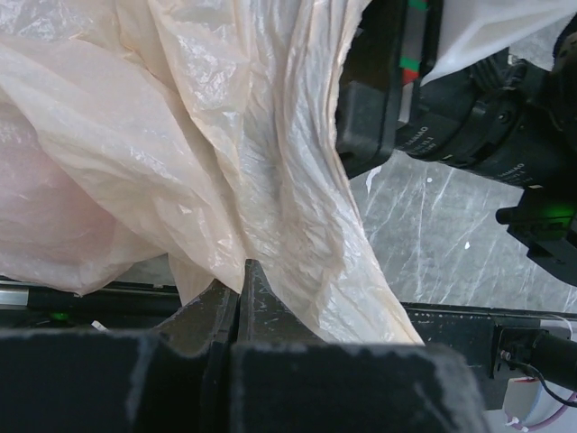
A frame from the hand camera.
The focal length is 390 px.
Query: Check whether point (171, 179) lies at a greater depth than point (487, 339).
Result: nope
Query: Check whether point (83, 241) lies at a greater depth than point (336, 250).
Result: yep
Query: Check whether point (138, 265) lies at a greater depth than the plastic bag at (106, 153).
Result: yep
Query: Check whether point (377, 305) lies at a greater depth than point (523, 179).
Result: nope
